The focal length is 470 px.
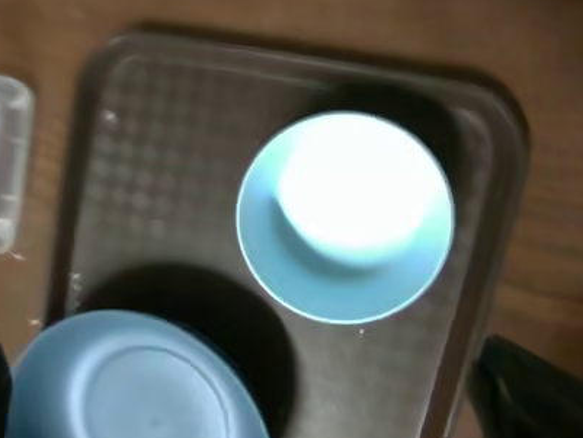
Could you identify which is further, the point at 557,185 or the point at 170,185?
the point at 170,185

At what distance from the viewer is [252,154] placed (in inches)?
12.84

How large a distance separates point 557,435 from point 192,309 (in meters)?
0.29

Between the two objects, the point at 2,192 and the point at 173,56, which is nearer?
the point at 173,56

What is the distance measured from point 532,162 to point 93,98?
0.982ft

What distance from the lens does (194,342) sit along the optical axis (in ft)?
0.98

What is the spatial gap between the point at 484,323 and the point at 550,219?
3.02 inches

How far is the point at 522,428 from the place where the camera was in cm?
8.8

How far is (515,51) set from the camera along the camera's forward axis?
303mm

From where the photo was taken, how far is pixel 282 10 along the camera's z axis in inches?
12.40

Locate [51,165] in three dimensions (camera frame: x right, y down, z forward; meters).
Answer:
(-0.187, -0.042, 0.347)

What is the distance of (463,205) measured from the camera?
1.028ft

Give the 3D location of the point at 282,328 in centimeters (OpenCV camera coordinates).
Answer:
(-0.7, 7.7, 33.6)

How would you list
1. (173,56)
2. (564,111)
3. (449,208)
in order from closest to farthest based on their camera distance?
(449,208) → (564,111) → (173,56)

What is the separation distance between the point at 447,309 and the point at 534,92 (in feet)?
0.47

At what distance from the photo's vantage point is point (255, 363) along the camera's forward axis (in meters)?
0.34

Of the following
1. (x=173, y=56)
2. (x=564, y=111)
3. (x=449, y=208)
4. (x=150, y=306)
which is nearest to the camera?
(x=449, y=208)

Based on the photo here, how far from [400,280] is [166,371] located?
7.24 inches

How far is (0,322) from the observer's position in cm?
36.8

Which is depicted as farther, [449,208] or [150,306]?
[150,306]

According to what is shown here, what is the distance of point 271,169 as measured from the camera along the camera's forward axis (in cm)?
29.2

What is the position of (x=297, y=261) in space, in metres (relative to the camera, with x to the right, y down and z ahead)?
(0.003, 0.028, 0.320)

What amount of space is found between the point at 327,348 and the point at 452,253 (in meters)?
0.10
